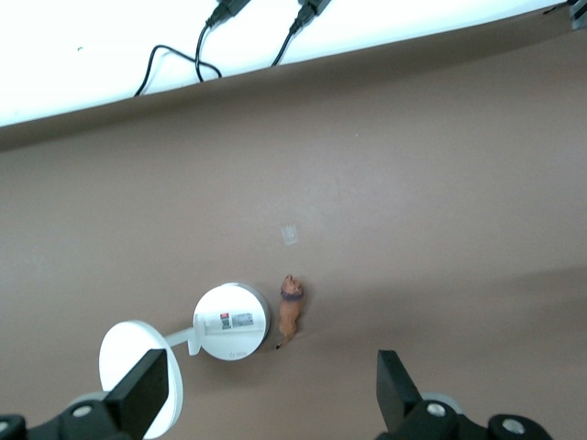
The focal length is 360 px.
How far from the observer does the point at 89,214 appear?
0.62 meters

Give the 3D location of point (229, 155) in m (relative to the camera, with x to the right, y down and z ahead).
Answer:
(-0.111, -0.115, 0.595)

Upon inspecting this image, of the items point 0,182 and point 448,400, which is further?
point 0,182

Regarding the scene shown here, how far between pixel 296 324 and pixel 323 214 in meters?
0.18

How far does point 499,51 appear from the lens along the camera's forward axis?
0.55 m

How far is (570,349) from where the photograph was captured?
0.53 metres

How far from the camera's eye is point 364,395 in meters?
0.56

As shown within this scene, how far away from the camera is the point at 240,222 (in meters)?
0.59

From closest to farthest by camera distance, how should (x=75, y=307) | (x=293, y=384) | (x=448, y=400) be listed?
(x=448, y=400), (x=293, y=384), (x=75, y=307)

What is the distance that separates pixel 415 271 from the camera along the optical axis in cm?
55.7

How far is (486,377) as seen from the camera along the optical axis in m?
0.54

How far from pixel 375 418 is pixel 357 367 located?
0.09m

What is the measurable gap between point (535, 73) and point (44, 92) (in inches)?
30.17

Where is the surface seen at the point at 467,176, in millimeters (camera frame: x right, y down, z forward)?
(267, -74, 552)

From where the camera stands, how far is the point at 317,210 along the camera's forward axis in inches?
22.71

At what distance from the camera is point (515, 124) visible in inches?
21.47

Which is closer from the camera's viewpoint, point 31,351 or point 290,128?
point 290,128

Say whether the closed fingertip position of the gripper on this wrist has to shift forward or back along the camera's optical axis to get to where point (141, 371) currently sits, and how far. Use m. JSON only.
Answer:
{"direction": "back", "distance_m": 0.036}

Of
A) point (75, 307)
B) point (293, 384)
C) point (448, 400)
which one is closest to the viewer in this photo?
point (448, 400)

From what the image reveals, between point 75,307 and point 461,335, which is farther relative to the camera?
point 75,307

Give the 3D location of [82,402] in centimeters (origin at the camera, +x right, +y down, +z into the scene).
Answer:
(-6.5, 5.4, 10.7)

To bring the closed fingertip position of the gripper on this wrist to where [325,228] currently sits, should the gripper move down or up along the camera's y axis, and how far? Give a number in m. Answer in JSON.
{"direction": "up", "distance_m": 0.055}

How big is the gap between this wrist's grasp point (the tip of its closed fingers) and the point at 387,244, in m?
0.43

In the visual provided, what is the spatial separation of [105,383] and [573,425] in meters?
0.65

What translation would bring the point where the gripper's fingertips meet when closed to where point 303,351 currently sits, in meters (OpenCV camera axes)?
(0.021, 0.144, 0.410)

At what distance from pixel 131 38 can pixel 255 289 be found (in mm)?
433

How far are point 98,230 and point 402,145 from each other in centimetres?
53.5
